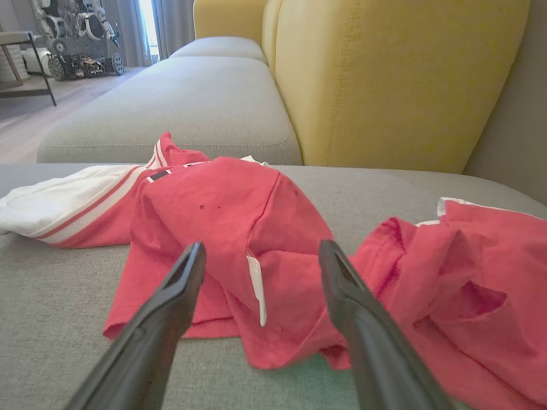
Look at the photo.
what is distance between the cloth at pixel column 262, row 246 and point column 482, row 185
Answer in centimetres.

40.9cm.

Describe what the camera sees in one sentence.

Two gripper fingers point at crumpled red and white fabric lying on a gray sofa seat, with a wheeled robot and curtains in the background.

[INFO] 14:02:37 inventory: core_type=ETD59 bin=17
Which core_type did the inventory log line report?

The core_type reported is ETD59.

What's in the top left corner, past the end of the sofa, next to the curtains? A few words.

Wheeled robot with white arms

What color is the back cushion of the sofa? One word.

Yellow

